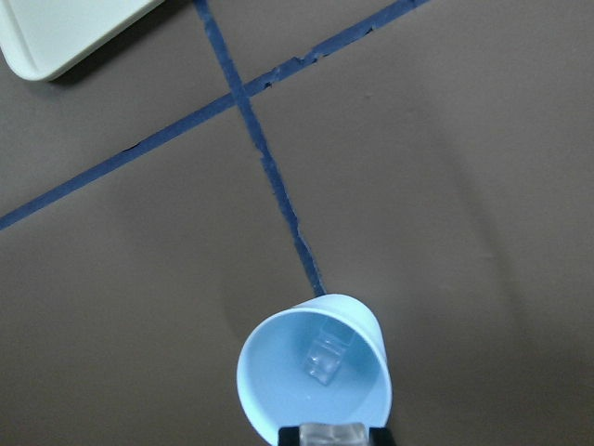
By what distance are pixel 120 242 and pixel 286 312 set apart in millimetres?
179

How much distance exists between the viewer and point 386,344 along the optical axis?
282mm

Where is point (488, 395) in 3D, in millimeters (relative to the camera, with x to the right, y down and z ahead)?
(119, 108, 267)

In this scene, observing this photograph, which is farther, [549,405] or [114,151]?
[114,151]

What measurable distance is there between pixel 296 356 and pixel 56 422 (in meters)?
0.23

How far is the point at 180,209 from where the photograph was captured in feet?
1.04

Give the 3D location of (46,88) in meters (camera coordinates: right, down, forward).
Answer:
(-0.203, -0.107, 0.345)

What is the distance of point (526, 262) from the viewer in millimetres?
258

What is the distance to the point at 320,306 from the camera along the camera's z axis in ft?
0.74

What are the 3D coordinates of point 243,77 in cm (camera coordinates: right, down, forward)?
(-3.8, -10.1, 30.0)

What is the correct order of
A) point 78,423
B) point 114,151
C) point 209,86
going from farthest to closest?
point 78,423, point 114,151, point 209,86

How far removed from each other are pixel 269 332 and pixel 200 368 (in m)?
0.12

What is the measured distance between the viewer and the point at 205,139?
0.31 meters

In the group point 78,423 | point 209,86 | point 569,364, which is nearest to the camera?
point 569,364

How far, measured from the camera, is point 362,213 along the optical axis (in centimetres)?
28.2

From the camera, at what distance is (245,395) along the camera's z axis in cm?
22.2

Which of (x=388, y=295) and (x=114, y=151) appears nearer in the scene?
(x=388, y=295)

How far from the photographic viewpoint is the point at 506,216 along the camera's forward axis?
0.851 ft

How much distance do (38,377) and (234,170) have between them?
0.25 metres

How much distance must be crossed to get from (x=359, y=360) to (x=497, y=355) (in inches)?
3.32

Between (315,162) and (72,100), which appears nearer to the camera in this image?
(315,162)

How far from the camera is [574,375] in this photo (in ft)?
0.83

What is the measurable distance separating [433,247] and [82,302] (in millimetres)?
275
